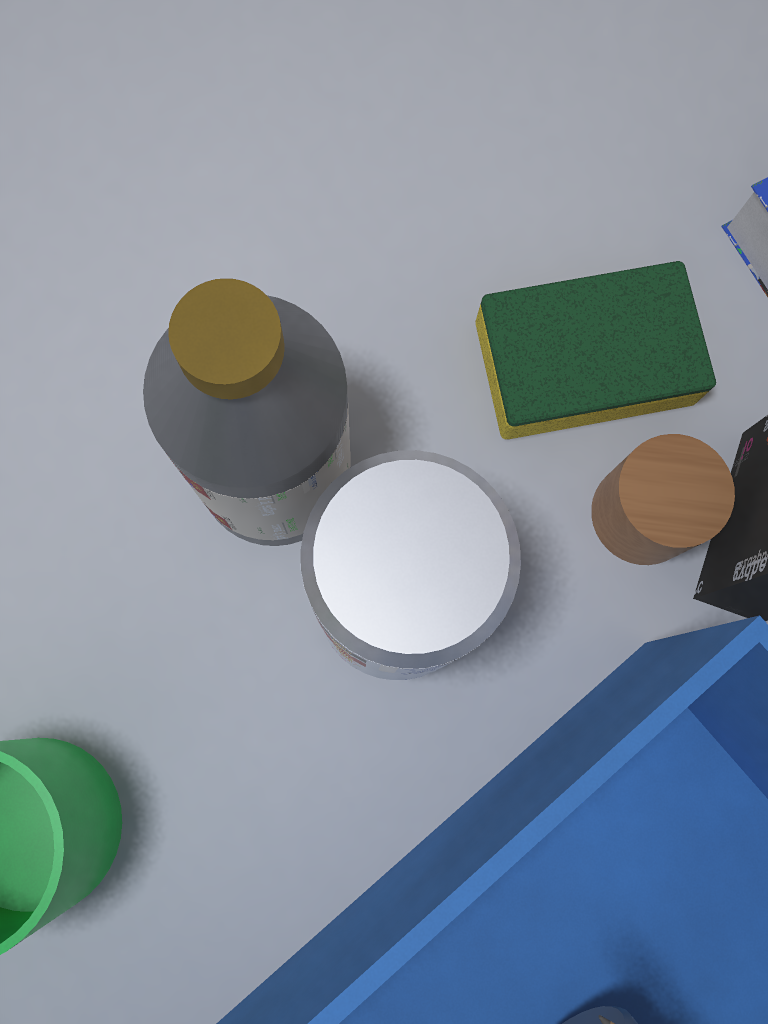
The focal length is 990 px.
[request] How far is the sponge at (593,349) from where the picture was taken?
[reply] 407 mm or so.
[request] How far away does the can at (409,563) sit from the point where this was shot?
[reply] It's roughly 292 mm from the lens.
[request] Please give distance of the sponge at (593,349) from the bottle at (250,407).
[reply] Looks like 179 mm.
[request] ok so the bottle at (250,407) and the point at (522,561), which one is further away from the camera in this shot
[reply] The point at (522,561) is further.
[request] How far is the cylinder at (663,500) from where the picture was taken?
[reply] The depth is 376 mm.
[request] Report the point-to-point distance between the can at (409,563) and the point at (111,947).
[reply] Roughly 211 mm.
